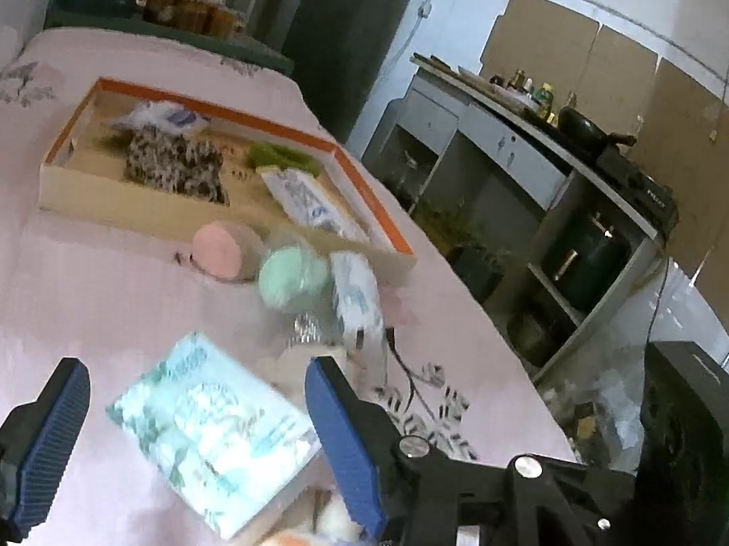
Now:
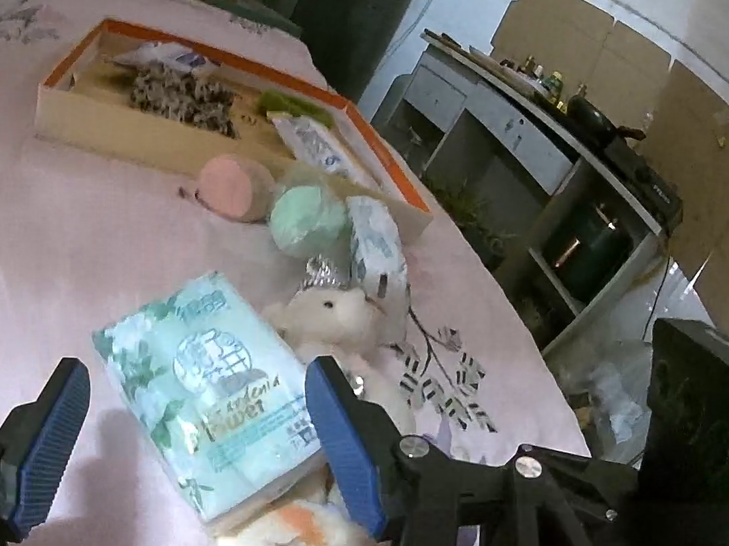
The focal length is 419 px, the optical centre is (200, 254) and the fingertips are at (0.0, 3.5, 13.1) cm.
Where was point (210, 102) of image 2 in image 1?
[201, 164]
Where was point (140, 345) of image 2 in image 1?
[144, 410]
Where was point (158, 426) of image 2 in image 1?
[172, 471]
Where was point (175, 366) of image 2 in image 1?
[176, 420]
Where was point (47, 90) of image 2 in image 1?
[49, 167]
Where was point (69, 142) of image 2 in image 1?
[71, 213]
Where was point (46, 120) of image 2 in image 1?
[49, 194]
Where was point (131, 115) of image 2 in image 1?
[127, 188]
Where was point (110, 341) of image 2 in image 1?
[120, 411]
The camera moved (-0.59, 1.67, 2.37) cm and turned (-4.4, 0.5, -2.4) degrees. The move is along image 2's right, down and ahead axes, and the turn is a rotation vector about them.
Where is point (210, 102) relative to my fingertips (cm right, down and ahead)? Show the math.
Same point in image 1: (201, 164)
Lens distortion: too large to triangulate
Depth by eye ≈ 30.2 cm
Right of the camera ≈ 0.8 cm
Down from the camera ≈ -11.6 cm
Offset = (right, down, depth) − fingertips = (0.8, -11.6, 30.2) − (0.0, 3.5, 13.1) = (0.8, -15.1, 17.1) cm
Would closing now pinch that exact spot? no
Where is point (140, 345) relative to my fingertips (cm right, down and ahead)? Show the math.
Same point in image 1: (144, 410)
Lens distortion: too large to triangulate
Depth by eye ≈ 13.1 cm
Right of the camera = (x − centre x) × depth ÷ focal length = (140 − 200) × 13.1 ÷ 419 = -1.9 cm
Down from the camera = (y − centre y) × depth ÷ focal length = (345 − 254) × 13.1 ÷ 419 = 2.8 cm
Offset = (right, down, depth) − fingertips = (-1.9, 2.8, 13.1) − (0.0, 3.5, 13.1) = (-1.9, -0.7, 0.0) cm
Would closing now pinch that exact spot? yes
